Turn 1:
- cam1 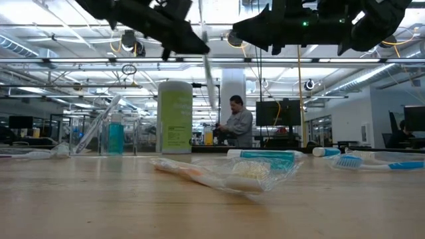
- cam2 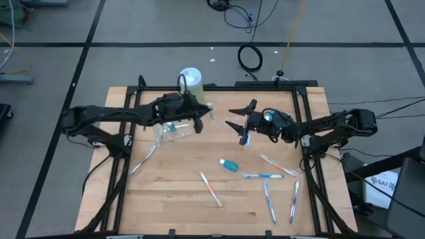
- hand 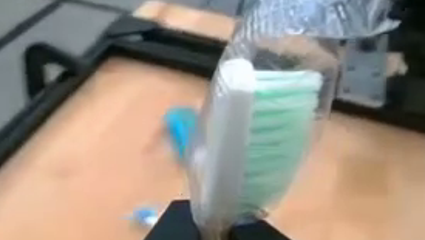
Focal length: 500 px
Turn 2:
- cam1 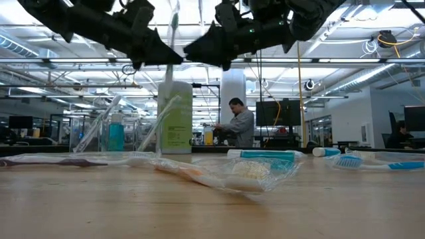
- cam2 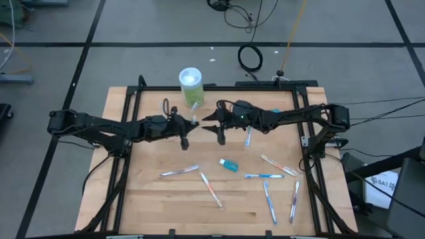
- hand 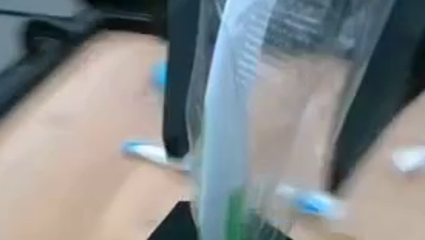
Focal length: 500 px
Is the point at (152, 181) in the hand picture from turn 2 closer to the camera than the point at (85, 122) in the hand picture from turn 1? yes
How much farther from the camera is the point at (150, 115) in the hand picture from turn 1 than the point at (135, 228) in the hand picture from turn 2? 16.5cm
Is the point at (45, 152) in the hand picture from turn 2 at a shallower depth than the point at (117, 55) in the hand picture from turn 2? yes
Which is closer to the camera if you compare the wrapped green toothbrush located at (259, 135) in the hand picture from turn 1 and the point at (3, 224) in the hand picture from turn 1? the wrapped green toothbrush located at (259, 135) in the hand picture from turn 1
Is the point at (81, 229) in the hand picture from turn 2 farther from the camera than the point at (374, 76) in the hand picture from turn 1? no
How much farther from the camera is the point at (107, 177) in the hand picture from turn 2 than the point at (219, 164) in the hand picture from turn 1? 33.4cm
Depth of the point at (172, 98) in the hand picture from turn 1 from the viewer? 56.8cm
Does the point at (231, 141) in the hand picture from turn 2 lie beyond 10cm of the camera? no
